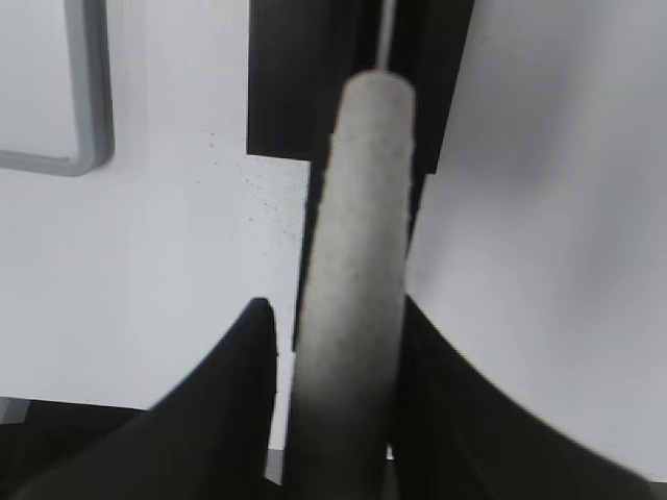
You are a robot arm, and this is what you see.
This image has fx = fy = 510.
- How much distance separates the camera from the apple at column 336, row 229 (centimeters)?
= apple not visible
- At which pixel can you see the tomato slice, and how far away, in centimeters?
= not found
- Does this frame include the handle?
= yes
